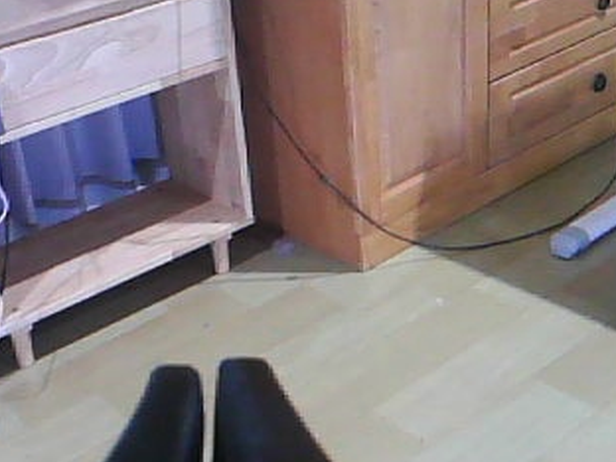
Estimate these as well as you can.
| depth reading for the surface at <299, 301> (cm) | 192 |
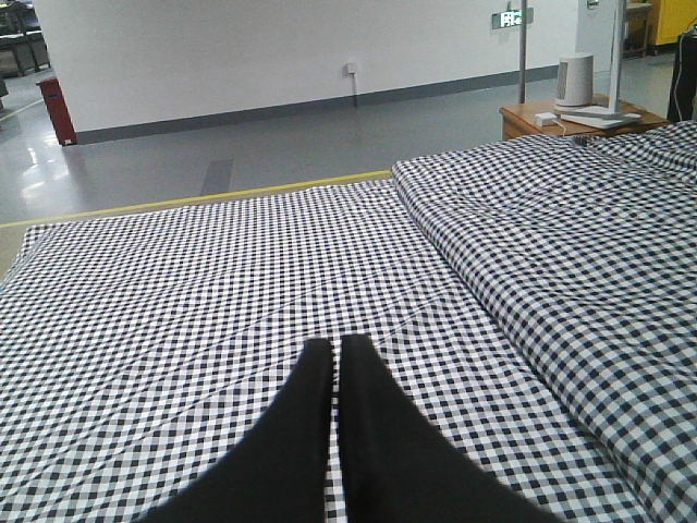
| depth reading for the surface at <185, 94> (cm) | 460 |
